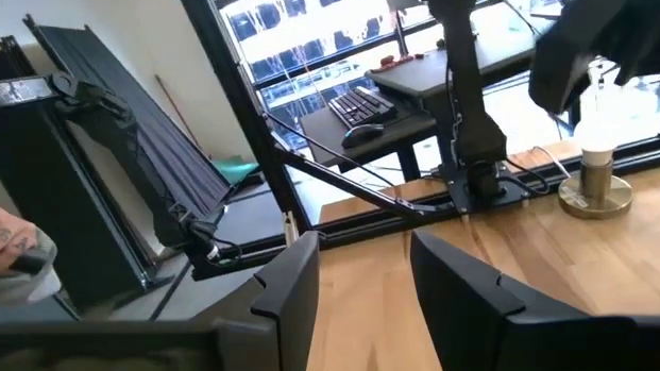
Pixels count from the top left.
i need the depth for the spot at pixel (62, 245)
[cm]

246.9 cm

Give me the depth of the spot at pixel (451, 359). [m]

0.078 m

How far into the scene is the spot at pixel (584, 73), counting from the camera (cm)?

15.3 cm

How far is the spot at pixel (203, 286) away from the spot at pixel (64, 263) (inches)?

42.5 in

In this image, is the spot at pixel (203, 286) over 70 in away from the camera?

yes

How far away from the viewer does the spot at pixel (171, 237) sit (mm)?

698 mm

